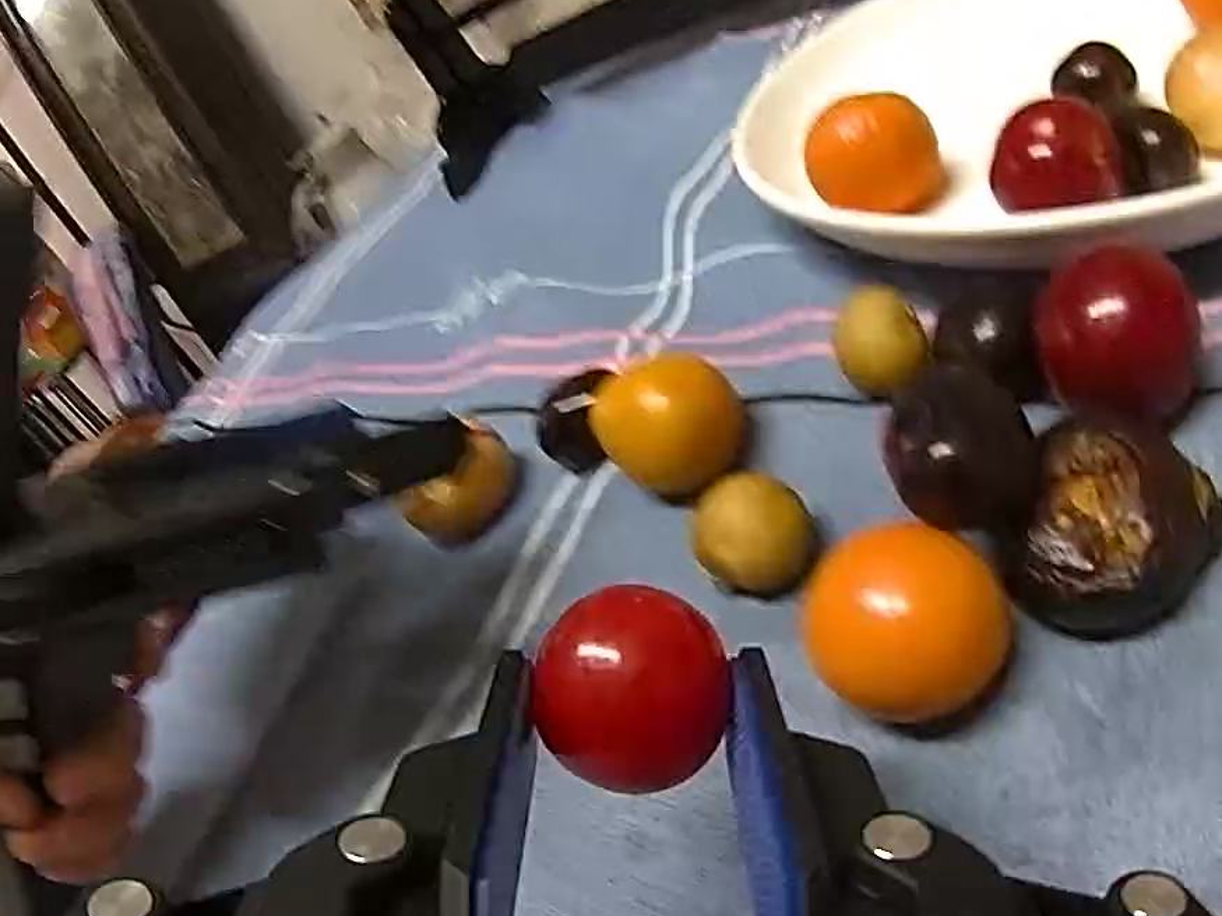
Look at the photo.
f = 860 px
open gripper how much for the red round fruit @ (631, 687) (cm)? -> I'd say 2.7 cm.
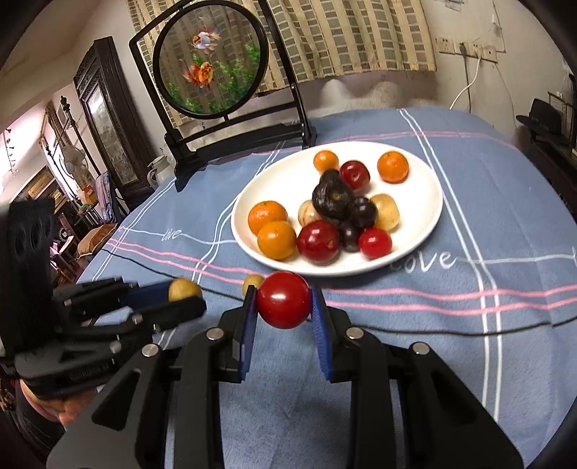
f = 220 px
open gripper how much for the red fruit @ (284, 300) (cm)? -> I'd say 2.8 cm.
